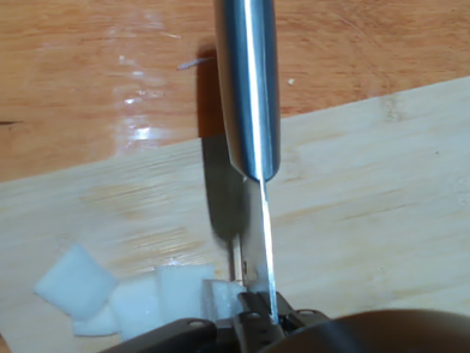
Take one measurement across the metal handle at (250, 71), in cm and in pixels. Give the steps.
Real size ~ 2.0 cm
Edges: (219, 73), (277, 70)
Apparent size = sqrt((277 - 219)**2 + (73 - 70)**2) = 58 px
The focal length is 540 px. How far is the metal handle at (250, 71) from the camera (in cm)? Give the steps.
Depth = focal length * real size / apparent size = 540 * 2.0 / 58 = 18.6 cm
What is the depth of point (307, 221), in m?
0.299
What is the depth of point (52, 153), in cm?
32.2
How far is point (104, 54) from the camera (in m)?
0.333
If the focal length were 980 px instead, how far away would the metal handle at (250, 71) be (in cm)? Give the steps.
Depth = focal length * real size / apparent size = 980 * 2.0 / 58 = 33.8 cm
